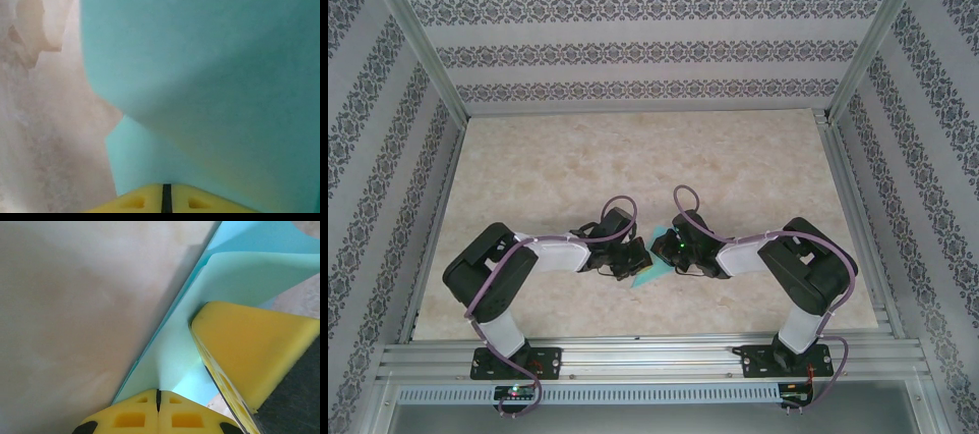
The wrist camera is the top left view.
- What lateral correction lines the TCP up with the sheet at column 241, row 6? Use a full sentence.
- Measured sideways from the fingers, the position of the sheet at column 241, row 6 is 1.3 cm right.
